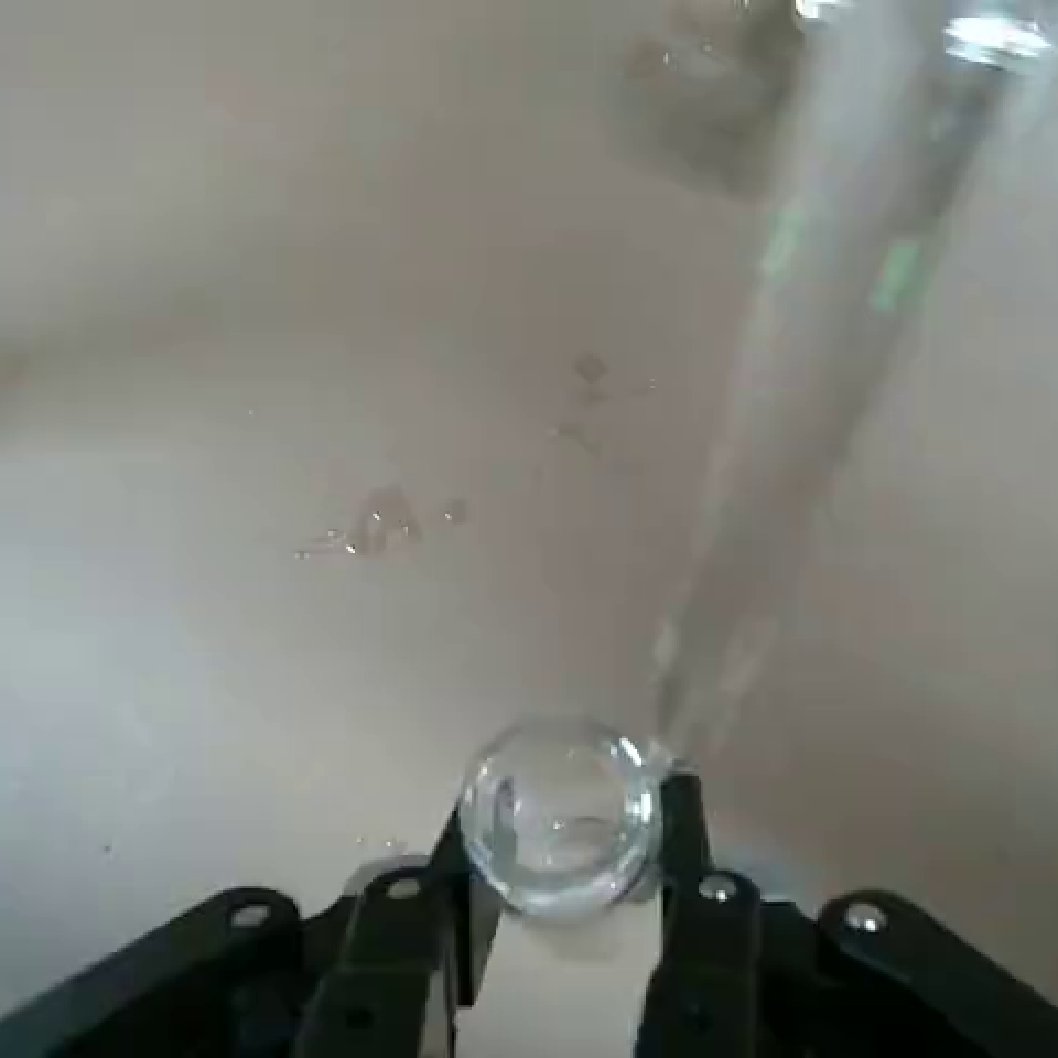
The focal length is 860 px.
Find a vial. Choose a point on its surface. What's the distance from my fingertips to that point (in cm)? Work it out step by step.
Where the fingertips would meet: at (586, 818), depth ≈ 15.6 cm
Vial: at (563, 803), depth ≈ 12.1 cm
Forward = object depth - fingertip depth = 12.1 - 15.6 = -3.5 cm
Right of the fingertips ≈ -0.1 cm
Down from the fingertips ≈ -1.4 cm
Distance = √(forward² + right² + down²) = √((-3.5)² + (-0.1)² + (-1.4)²) = 3.8 cm
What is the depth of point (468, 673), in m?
0.327
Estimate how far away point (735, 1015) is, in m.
0.078
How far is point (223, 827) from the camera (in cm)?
33.6
